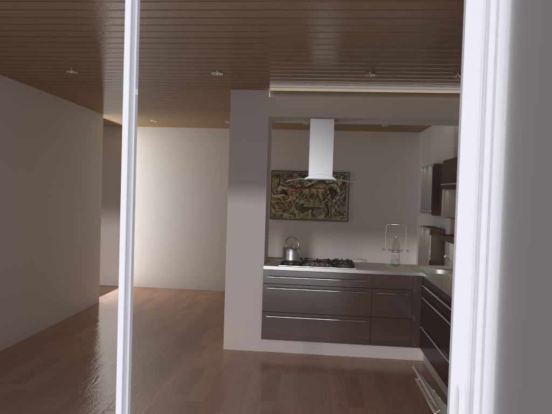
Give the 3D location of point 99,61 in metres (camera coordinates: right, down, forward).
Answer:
(-1.48, -1.22, 4.01)

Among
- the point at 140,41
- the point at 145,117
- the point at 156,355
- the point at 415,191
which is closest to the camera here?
the point at 140,41

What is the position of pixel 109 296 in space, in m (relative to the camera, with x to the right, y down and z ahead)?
(-2.53, 1.37, 7.28)

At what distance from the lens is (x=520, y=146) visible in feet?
4.57

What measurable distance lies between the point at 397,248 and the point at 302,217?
9.41 ft

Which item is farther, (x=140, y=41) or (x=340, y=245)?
(x=340, y=245)

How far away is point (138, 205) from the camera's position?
806cm

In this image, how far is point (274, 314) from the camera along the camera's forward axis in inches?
191

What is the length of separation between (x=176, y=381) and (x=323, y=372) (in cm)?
133

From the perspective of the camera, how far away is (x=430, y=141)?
6.97m

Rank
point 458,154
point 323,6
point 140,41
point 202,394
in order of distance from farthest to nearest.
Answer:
1. point 202,394
2. point 140,41
3. point 323,6
4. point 458,154

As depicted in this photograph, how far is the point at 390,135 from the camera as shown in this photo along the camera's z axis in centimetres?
769

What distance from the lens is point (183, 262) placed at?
26.3ft

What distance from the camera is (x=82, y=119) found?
6234 mm

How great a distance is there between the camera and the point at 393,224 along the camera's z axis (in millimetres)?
5174

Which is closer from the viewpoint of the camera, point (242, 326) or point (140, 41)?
point (140, 41)

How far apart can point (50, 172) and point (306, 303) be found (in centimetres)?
329

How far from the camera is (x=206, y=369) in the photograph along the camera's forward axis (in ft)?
14.5

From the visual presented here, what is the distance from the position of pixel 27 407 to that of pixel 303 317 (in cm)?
250

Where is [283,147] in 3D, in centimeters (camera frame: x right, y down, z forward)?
(13, -97, 783)

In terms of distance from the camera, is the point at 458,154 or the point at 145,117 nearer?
the point at 458,154

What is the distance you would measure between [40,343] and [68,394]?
1.49 m

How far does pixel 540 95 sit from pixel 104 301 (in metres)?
6.71
